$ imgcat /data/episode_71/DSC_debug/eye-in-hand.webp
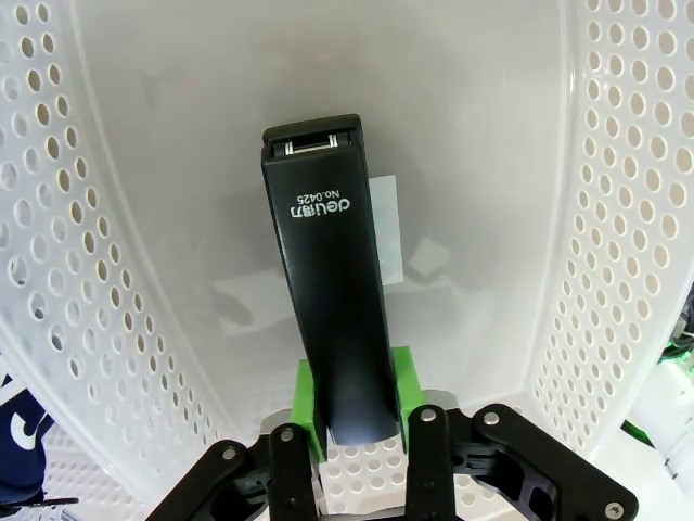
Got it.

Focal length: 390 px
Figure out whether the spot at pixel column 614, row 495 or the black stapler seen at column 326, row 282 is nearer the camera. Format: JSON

{"answer": "spot at pixel column 614, row 495"}

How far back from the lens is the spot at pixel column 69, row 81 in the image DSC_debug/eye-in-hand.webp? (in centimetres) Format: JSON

{"answer_cm": 10.2}

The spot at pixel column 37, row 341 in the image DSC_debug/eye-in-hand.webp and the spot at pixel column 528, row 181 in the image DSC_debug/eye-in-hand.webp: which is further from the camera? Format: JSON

{"answer": "spot at pixel column 528, row 181 in the image DSC_debug/eye-in-hand.webp"}

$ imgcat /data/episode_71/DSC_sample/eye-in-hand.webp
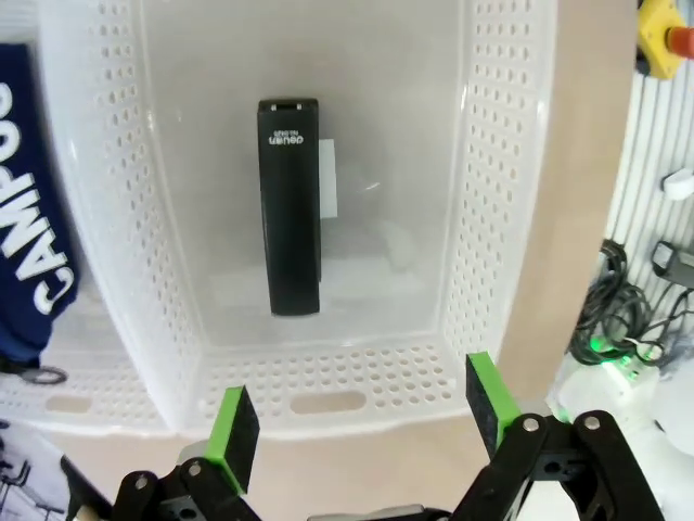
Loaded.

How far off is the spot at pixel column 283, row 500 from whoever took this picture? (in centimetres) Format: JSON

{"answer_cm": 44.4}

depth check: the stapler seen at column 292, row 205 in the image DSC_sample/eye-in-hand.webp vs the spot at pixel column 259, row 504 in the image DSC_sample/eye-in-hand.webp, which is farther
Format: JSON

{"answer": "spot at pixel column 259, row 504 in the image DSC_sample/eye-in-hand.webp"}

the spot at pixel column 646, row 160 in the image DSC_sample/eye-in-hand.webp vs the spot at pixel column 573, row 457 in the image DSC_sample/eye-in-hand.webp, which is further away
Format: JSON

{"answer": "spot at pixel column 646, row 160 in the image DSC_sample/eye-in-hand.webp"}

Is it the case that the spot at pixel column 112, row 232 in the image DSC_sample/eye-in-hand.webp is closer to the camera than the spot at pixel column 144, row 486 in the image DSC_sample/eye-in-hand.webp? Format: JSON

{"answer": false}

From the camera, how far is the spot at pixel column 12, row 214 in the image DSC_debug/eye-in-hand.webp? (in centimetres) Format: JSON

{"answer_cm": 8.1}

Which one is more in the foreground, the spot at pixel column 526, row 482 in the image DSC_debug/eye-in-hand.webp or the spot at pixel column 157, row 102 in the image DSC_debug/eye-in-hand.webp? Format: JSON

{"answer": "spot at pixel column 526, row 482 in the image DSC_debug/eye-in-hand.webp"}

